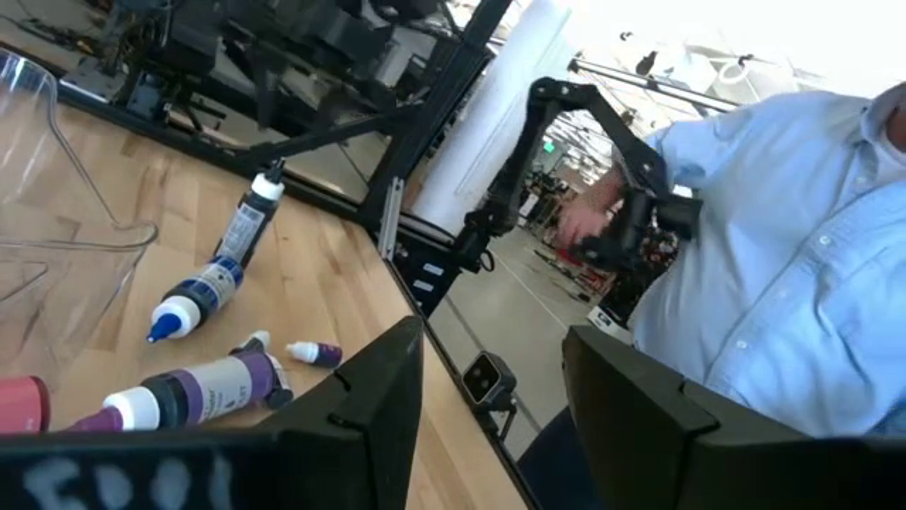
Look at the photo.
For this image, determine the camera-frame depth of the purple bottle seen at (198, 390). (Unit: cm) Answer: 26.6 centimeters.
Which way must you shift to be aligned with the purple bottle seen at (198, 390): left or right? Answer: Left.
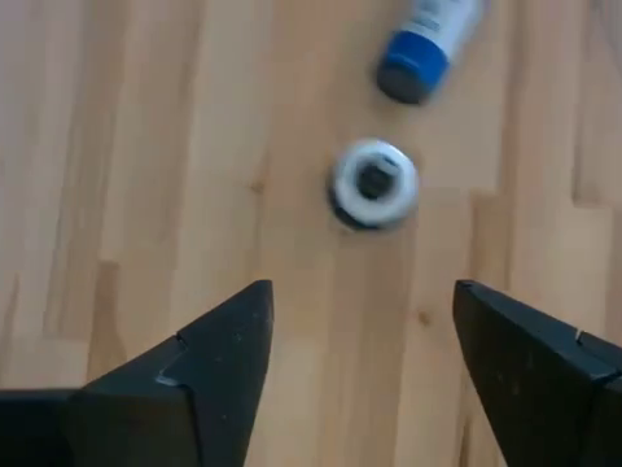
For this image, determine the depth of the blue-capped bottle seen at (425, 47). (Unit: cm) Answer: 21.5 centimeters.
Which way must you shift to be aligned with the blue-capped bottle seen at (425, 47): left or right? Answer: Right.
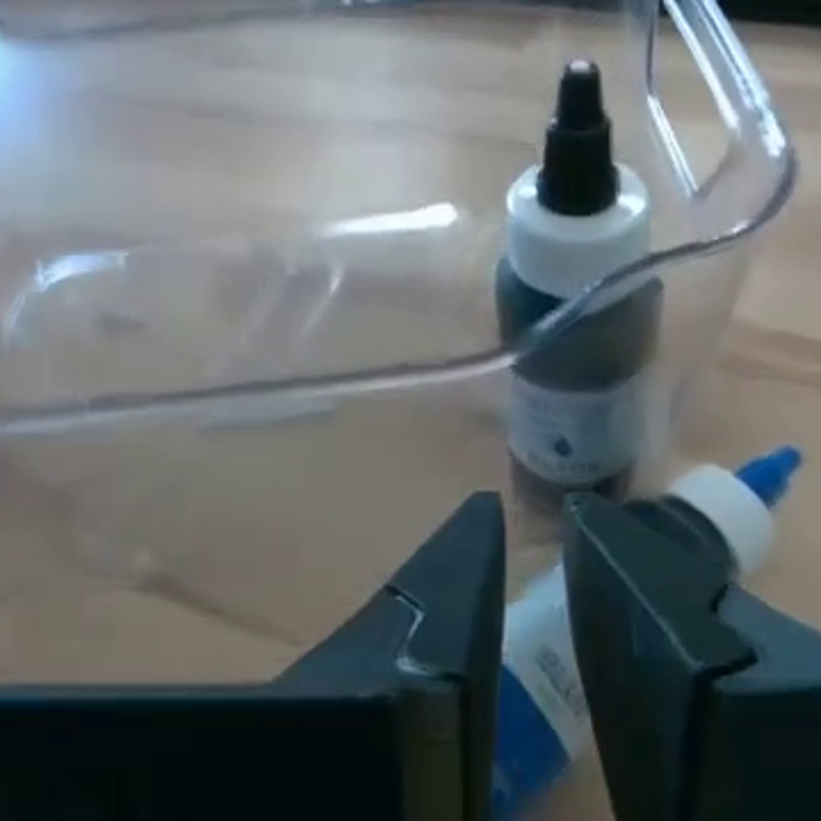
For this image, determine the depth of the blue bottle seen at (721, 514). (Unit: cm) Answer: 17.6 centimeters.
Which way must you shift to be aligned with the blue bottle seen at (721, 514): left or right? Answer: Right.
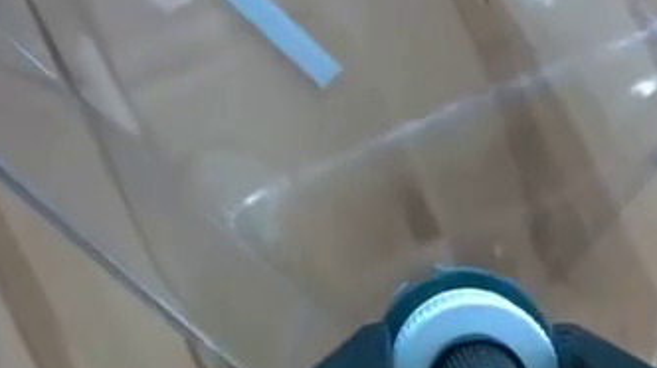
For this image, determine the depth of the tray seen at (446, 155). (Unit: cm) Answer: 20.8 centimeters.
